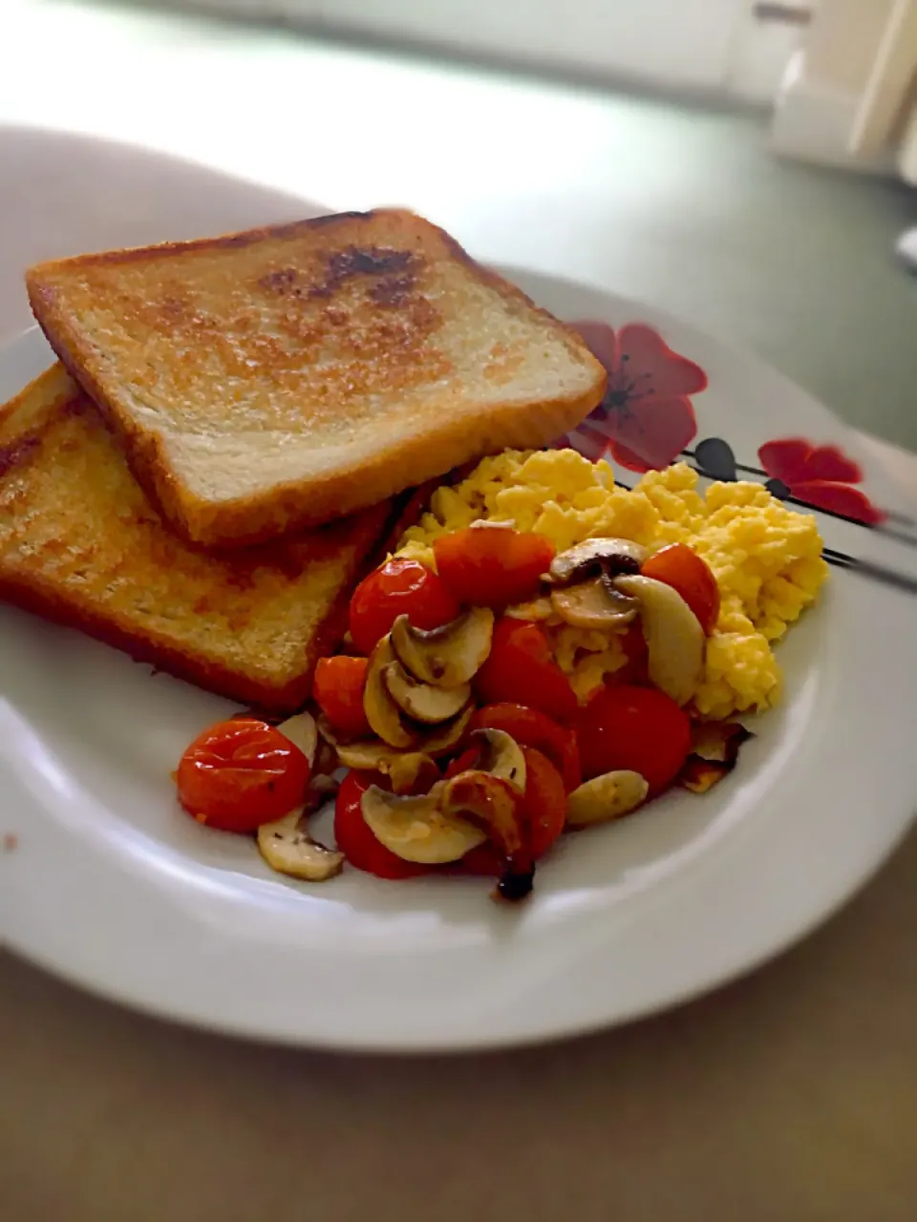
In this picture, how far from the camera is the crust of bread seen at (373, 444)? Reply in plain English.
The camera is separated from the crust of bread seen at (373, 444) by 36.5 centimeters.
The cherry tomato half seen at (241, 775) — depth? Reply in plain English.
From where the picture was taken, the cherry tomato half seen at (241, 775) is about 30.6 centimeters away.
How much distance separates the camera from pixel (223, 916)? Reply in plain English.
Relative to the camera, pixel (223, 916) sits at a depth of 28.1 centimeters.
